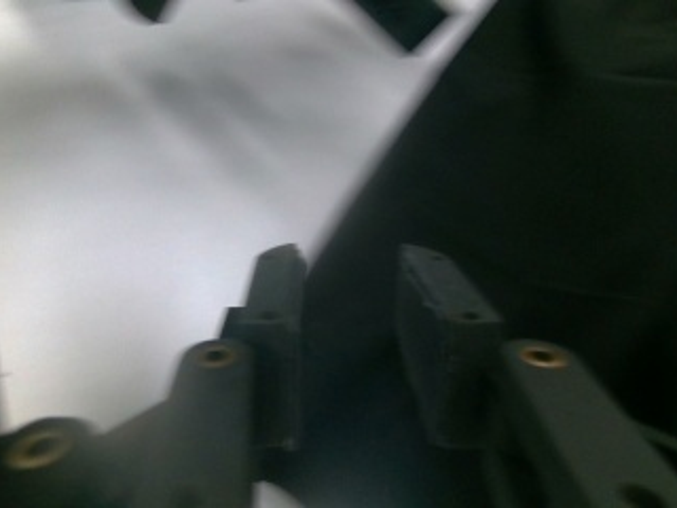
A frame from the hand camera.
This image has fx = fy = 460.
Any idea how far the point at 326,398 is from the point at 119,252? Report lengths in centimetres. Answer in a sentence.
The distance from the point at 326,398 to the point at 119,252 is 10.4 cm.

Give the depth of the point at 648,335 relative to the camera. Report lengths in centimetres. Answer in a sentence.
The point at 648,335 lies at roughly 16.3 cm from the camera.

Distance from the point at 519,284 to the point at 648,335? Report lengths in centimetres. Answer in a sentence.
The direct distance between the point at 648,335 and the point at 519,284 works out to 4.4 cm.

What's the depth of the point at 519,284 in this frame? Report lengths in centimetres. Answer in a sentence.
As far as I can tell, the point at 519,284 is 17.5 cm from the camera.

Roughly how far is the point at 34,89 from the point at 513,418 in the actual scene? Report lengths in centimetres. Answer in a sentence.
The distance of the point at 34,89 from the point at 513,418 is about 28.0 cm.

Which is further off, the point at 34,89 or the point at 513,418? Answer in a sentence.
Between the point at 34,89 and the point at 513,418, the object deeper in the scene is the point at 34,89.

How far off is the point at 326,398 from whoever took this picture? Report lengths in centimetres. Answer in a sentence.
From where the picture was taken, the point at 326,398 is about 14.5 cm away.

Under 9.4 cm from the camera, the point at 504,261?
No.

